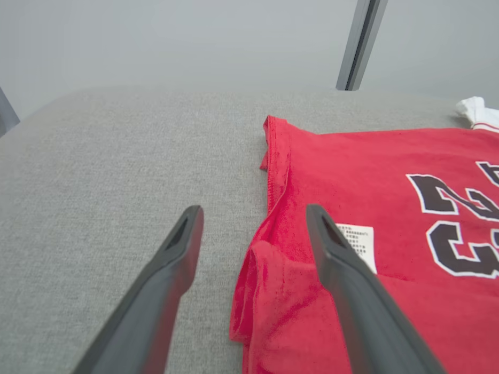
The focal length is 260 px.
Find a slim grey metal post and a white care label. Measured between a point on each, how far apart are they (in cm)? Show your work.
Slim grey metal post: at (371, 4), depth ≈ 61.1 cm
White care label: at (357, 234), depth ≈ 18.2 cm
Gap across the image ≈ 52.4 cm
Depth gap = 61.1 − 18.2 = 42.9 cm
Straight-line distance = √(gap across the image² + depth gap²) = √(52.4² + 42.9²) = 67.7 cm
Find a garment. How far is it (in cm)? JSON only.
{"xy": [476, 199], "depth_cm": 21.7}
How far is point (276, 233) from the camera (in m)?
0.188
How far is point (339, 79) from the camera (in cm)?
72.5
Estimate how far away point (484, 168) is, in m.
0.243
